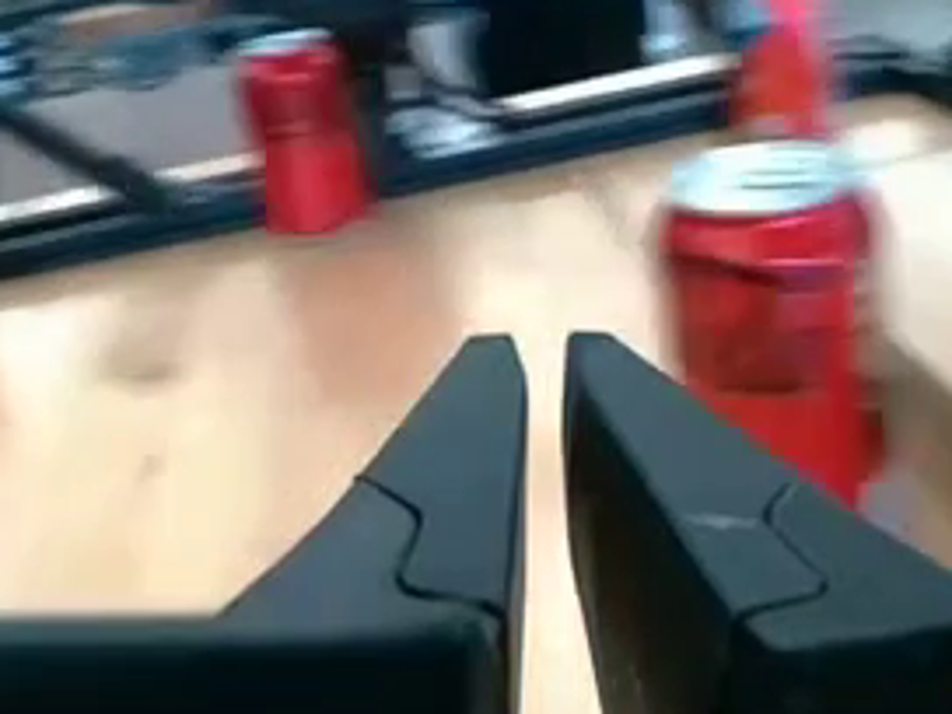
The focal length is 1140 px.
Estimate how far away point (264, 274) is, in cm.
66.6
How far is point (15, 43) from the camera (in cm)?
201.8
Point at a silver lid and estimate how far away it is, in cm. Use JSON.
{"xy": [750, 180], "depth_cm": 33.3}
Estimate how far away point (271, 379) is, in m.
0.533
